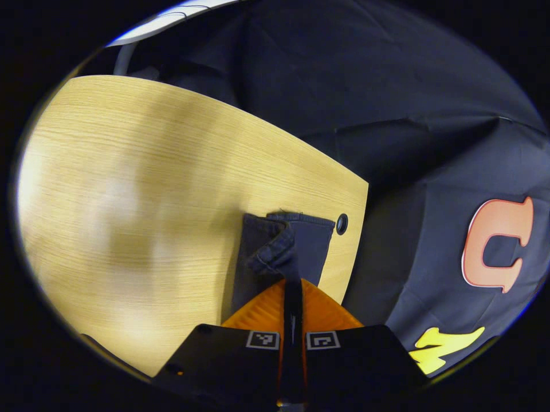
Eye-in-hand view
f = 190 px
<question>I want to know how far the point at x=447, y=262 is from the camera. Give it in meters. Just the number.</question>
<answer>0.292</answer>
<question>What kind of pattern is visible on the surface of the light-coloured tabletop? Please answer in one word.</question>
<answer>Woodgrain</answer>
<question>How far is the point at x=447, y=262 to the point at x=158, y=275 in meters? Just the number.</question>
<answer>0.601</answer>
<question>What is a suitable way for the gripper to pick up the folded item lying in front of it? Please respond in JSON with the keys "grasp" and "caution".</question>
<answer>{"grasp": "Pinch a raised fold or edge between the fingers and lift slowly.", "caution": "Avoid pressing the fingertips hard against the surface underneath."}</answer>
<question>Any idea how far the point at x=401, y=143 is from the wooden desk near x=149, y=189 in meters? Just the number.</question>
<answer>0.632</answer>
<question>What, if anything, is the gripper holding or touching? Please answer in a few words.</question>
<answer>Possibly touching the dark folded fabric.</answer>
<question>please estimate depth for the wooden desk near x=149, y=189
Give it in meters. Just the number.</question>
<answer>0.168</answer>
